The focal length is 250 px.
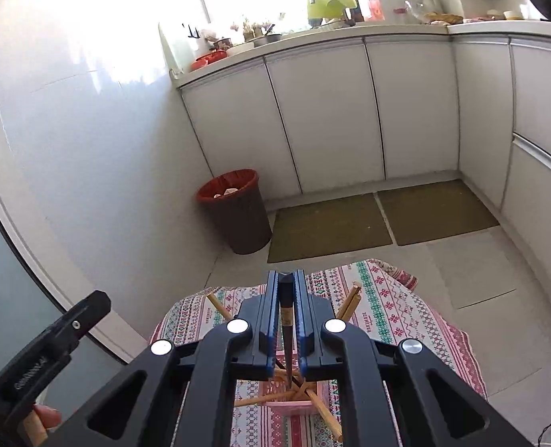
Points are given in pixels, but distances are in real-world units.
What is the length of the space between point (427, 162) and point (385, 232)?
423 millimetres

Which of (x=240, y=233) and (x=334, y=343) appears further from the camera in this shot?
(x=240, y=233)

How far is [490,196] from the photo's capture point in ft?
2.312

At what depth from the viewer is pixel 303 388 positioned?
0.791 feet

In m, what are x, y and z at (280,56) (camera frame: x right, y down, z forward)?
(0.014, -0.649, 0.795)

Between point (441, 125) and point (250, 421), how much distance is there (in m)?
1.206

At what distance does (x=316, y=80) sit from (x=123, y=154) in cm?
74.4

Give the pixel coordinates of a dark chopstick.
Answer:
[286, 338]

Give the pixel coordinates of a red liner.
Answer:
(247, 179)

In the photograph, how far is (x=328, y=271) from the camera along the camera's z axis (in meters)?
0.486

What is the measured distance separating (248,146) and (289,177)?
0.235 m

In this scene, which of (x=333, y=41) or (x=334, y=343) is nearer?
(x=334, y=343)

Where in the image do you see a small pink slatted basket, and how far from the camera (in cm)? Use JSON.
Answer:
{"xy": [291, 408], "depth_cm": 24.0}

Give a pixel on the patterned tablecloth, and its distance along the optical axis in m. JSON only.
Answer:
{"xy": [403, 314], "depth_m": 0.370}

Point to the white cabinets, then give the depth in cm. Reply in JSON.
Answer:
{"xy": [323, 115], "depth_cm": 92.2}

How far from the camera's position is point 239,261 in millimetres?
1033

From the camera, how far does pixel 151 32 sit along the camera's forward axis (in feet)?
2.271

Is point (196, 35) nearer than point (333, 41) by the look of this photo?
No

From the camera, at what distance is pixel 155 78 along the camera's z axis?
75.2 cm

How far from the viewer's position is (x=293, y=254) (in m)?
0.974

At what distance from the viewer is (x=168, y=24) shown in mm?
782

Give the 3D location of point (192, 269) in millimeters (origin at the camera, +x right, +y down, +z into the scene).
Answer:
(-319, 176, 899)
